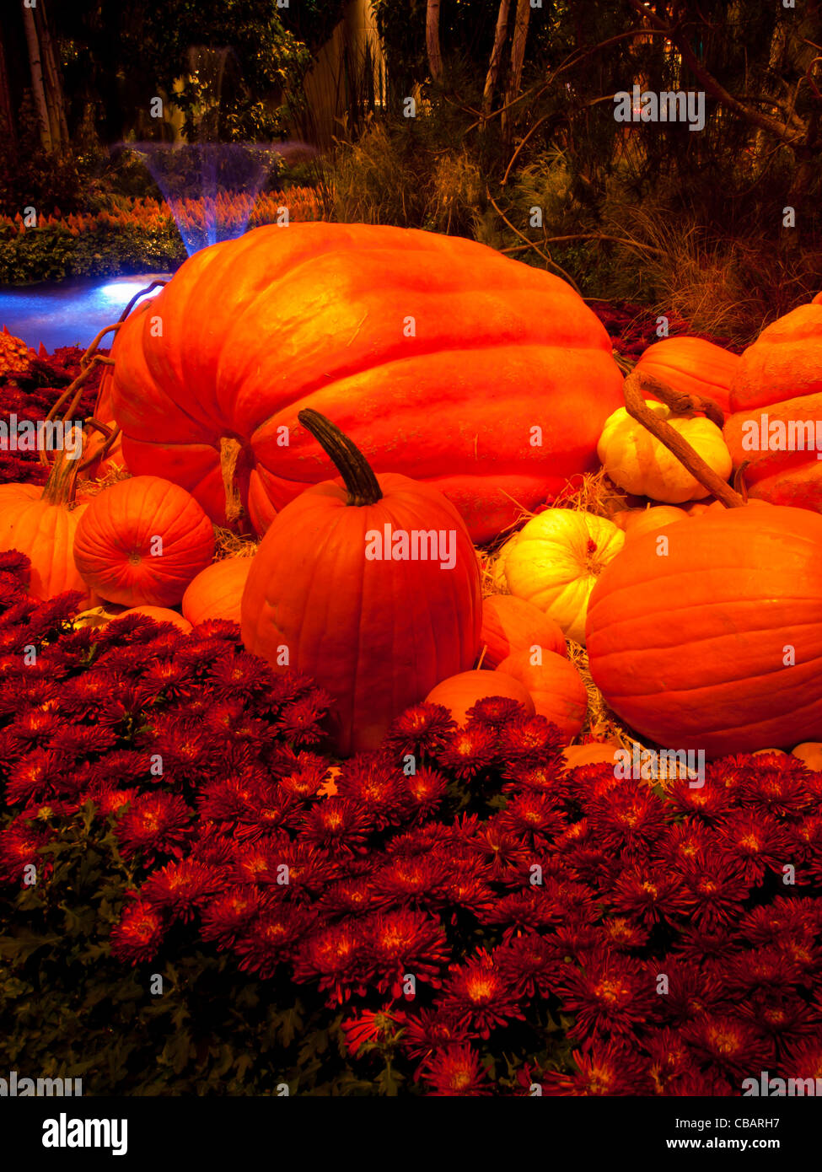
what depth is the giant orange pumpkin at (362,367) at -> ~1.40 m.
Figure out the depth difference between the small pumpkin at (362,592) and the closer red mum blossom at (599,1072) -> ~0.41 m.
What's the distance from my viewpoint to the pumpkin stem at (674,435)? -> ~1.24 m.
